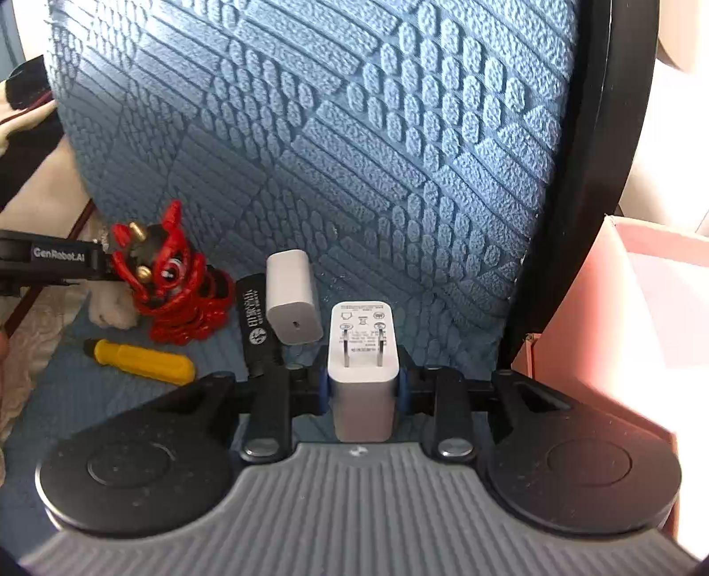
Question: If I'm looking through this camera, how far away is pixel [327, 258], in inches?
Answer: 8.2

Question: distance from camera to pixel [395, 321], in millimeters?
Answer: 204

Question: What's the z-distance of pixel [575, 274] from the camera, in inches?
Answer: 4.8

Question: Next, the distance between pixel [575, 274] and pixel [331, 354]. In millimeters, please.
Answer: 109

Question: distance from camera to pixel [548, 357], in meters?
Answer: 0.130

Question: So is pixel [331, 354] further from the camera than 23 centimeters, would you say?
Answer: nope

